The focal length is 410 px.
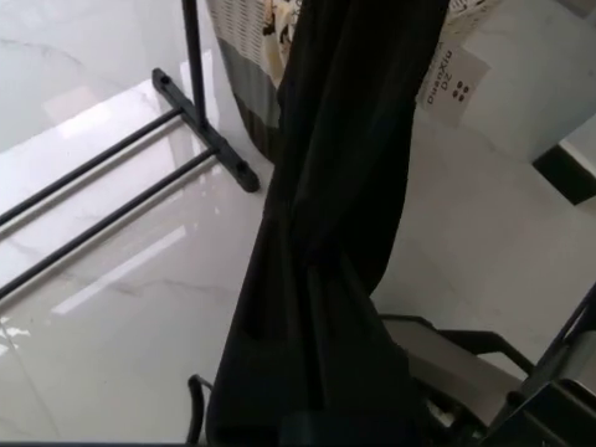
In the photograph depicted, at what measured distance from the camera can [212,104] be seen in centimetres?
101.0

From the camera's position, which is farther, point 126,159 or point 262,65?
point 126,159

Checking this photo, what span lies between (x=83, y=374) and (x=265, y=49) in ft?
2.170

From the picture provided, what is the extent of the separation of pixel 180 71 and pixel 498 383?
96.2 cm

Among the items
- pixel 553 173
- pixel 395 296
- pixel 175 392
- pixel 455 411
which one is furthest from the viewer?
pixel 553 173

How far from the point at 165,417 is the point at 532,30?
145.0cm

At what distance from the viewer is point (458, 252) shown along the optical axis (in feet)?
3.166

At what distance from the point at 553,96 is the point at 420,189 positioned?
0.526 metres

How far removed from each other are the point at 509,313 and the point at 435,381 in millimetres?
423

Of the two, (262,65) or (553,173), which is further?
(553,173)

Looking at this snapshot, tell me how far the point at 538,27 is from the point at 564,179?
0.555 meters

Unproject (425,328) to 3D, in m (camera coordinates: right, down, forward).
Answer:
(0.192, 0.160, 0.637)

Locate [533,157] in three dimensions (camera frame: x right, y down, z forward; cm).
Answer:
(60.3, -17.2, 110.6)

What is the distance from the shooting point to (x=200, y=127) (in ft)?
3.057

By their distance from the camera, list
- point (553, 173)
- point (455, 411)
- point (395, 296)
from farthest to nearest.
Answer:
point (553, 173) > point (395, 296) > point (455, 411)

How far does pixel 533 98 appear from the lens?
3.887 feet

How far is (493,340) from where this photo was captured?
2.143 ft

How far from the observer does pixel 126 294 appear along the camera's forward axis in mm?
794

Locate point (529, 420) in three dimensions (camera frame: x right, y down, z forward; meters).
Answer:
(0.176, 0.151, 0.326)

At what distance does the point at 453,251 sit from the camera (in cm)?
96.3

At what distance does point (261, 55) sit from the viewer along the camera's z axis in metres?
0.622

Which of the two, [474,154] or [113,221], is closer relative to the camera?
[113,221]

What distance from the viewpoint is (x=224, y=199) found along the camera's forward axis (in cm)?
91.5
